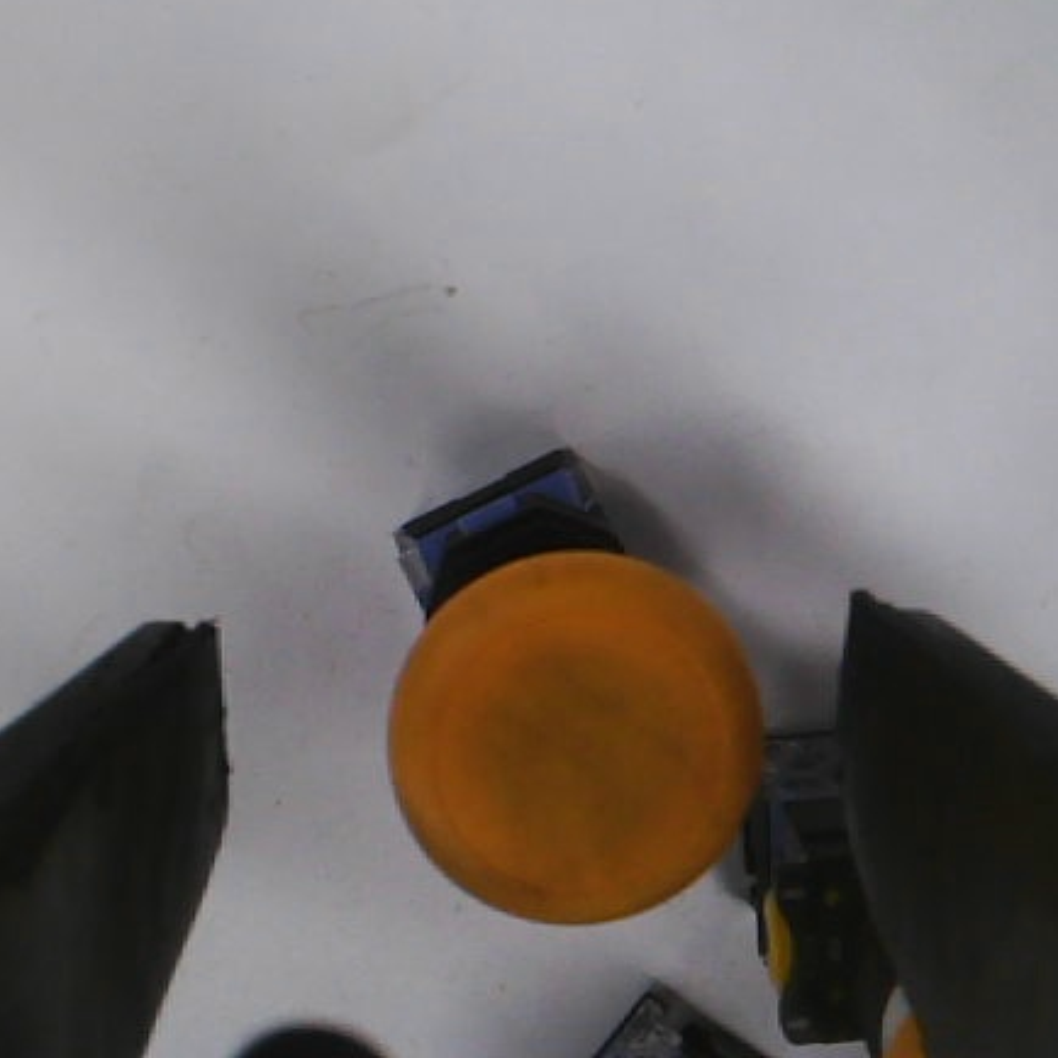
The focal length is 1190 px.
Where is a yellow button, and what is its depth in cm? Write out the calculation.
Pixel: (578, 730)
Edge pixels: (391, 737), (761, 737)
Apparent size = 761 - 391 = 370 px
Physical size ≈ 3.8 cm
Distance = focal length × physical size / apparent size = 1190 × 3.8 / 370 = 12.2 cm
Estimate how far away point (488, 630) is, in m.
0.120
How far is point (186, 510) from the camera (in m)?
0.190
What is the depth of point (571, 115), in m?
0.188
